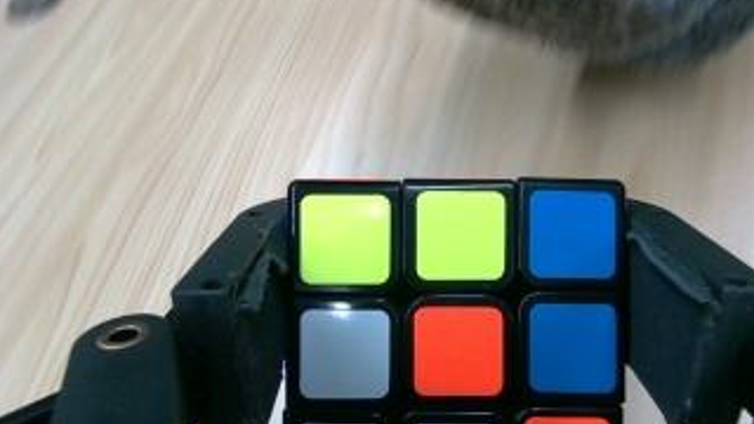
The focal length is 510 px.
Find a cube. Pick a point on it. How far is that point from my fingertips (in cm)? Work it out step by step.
Where the fingertips would meet: pixel (462, 256), depth ≈ 11.2 cm
Cube: pixel (458, 347), depth ≈ 9.1 cm
Forward = object depth − fingertip depth = 9.1 − 11.2 = -2.1 cm
Right of the fingertips ≈ -0.3 cm
Down from the fingertips ≈ 1.6 cm
Distance = √(forward² + right² + down²) = √((-2.1)² + (-0.3)² + 1.6²) = 2.7 cm
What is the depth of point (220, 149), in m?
0.247
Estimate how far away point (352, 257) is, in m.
0.093
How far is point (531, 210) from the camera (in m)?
0.094
